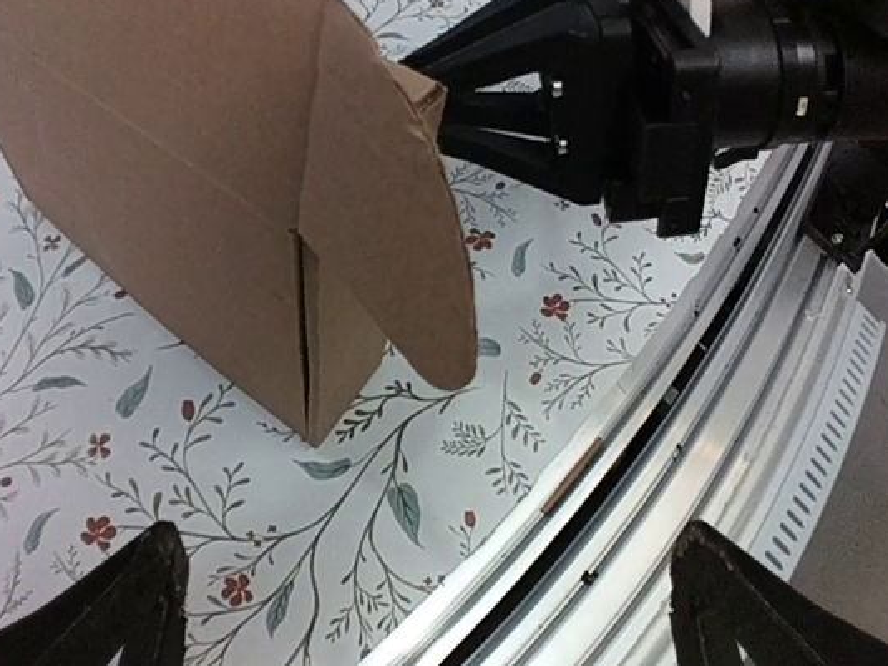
The cardboard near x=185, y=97, left or right of the fingertips, and how much, in m? A rough figure will do. left by 0.06
Project the fingertip-to-cardboard vector onto the approach axis: how long is it, in m? A rough figure will do. 0.06
